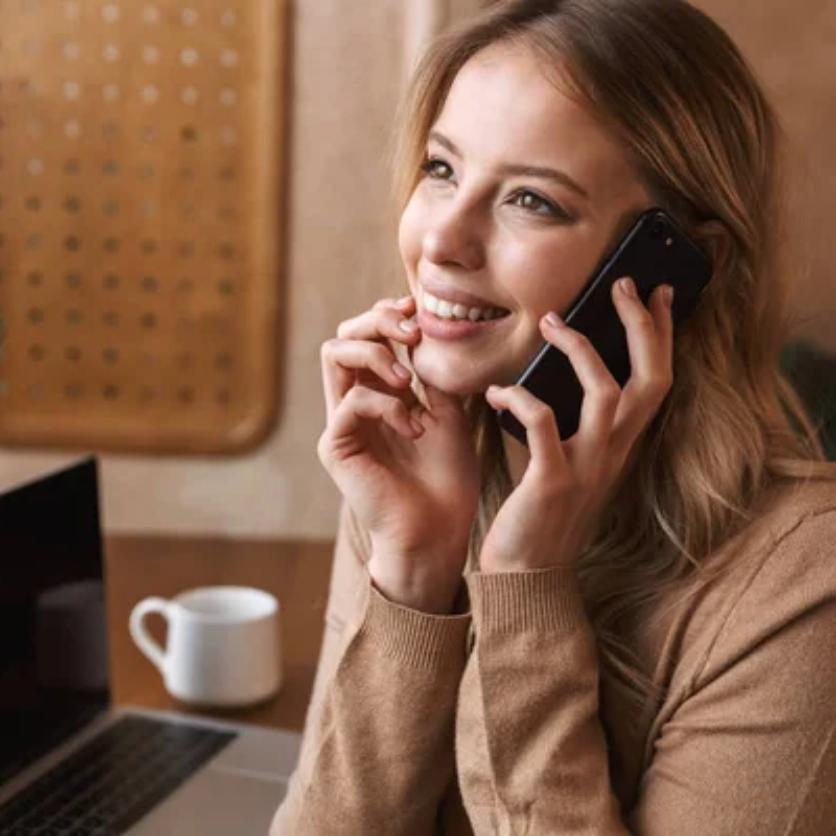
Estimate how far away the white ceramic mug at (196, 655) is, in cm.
127.9
